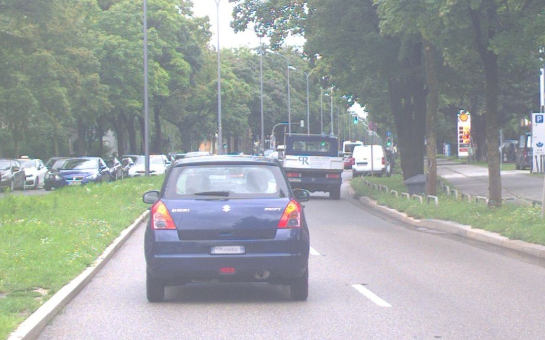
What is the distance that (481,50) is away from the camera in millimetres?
36244

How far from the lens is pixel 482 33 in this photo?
3543 centimetres

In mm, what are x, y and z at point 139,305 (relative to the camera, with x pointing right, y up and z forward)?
(-1311, -1331, 17368)

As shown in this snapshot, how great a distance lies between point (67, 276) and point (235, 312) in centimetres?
365

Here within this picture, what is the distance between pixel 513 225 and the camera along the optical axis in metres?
30.9

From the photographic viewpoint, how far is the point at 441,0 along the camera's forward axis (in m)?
34.0

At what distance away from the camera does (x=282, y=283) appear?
17169mm

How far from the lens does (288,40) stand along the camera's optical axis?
60484 mm

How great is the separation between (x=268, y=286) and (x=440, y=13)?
19.0 metres

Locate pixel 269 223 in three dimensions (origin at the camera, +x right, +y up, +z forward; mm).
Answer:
(-31, -519, 17059)

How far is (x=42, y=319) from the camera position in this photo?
15.6m

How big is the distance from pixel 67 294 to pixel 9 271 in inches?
106

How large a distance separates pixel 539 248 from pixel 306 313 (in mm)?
10078

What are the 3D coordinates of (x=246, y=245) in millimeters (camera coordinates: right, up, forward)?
(-249, -725, 16942)

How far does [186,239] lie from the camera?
17.0 meters

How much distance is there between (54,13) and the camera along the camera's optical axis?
7601cm
